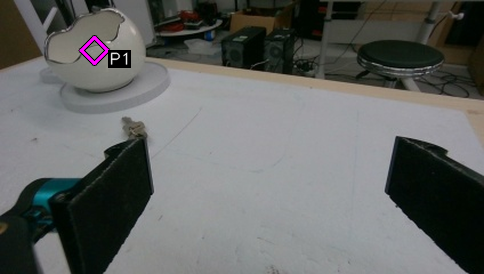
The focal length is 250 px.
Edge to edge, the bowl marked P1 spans 12.6 cm.
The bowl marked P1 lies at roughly 31.5 cm from the camera.
